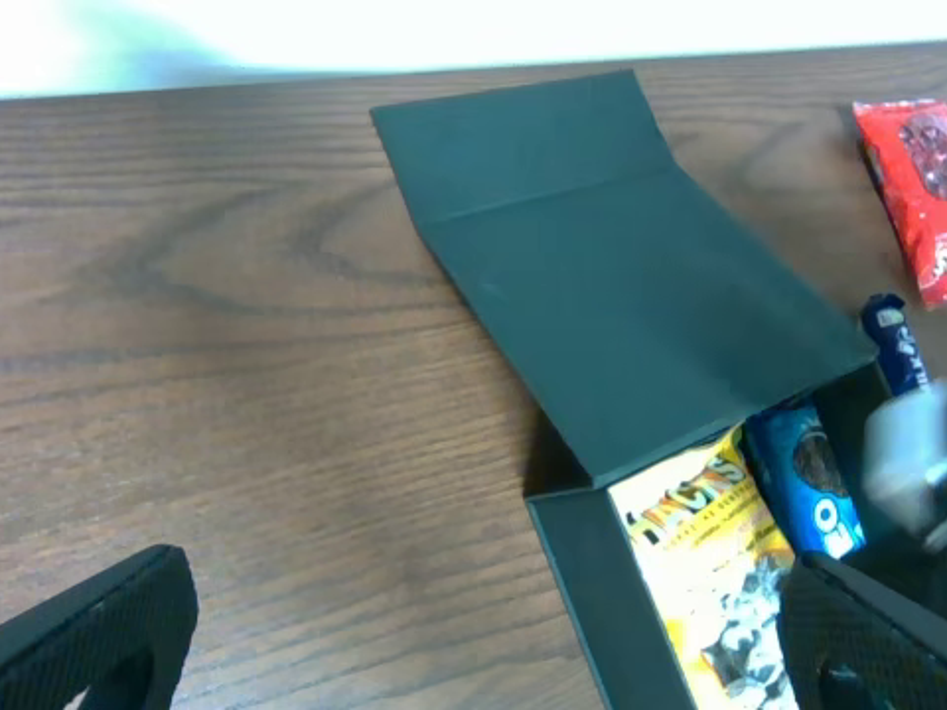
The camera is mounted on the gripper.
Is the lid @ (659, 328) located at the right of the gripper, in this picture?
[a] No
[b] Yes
[b] Yes
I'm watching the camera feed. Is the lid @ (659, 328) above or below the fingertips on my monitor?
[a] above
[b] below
[a] above
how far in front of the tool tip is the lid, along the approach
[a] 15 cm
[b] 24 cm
[b] 24 cm
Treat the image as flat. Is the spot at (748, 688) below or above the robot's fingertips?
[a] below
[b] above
[a] below
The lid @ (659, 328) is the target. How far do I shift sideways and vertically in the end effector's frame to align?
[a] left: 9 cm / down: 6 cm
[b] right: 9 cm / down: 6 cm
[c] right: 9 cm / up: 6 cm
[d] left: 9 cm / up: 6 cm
[b] right: 9 cm / down: 6 cm
